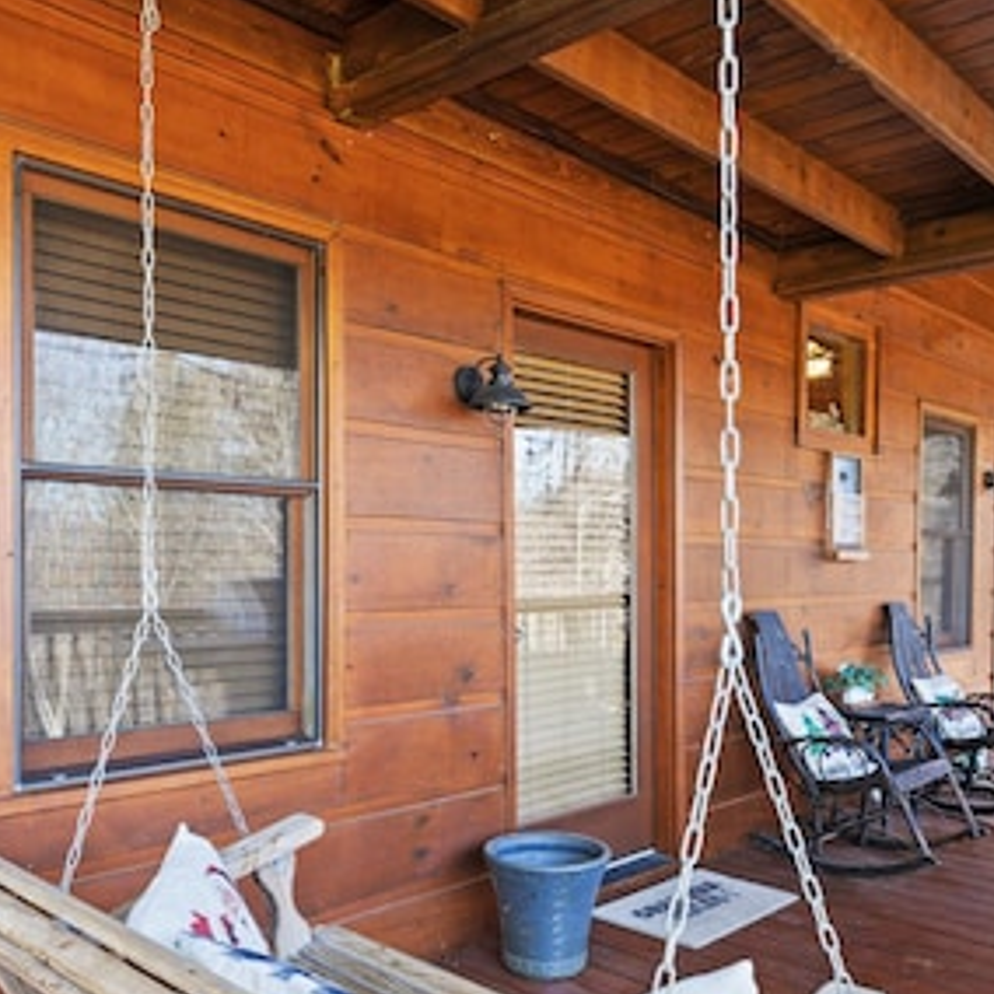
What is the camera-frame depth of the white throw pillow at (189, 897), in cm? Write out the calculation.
Opposite edges: (149, 880), (269, 952)
True span across the view: about 23.0 cm
Span in pixels = sqrt((269 - 149)^2 + (952 - 880)^2) = 140 px
Focal length: about 1010 px
Depth = focal length * true span / span in pixels = 1010 * 23.0 / 140 = 165.9 cm
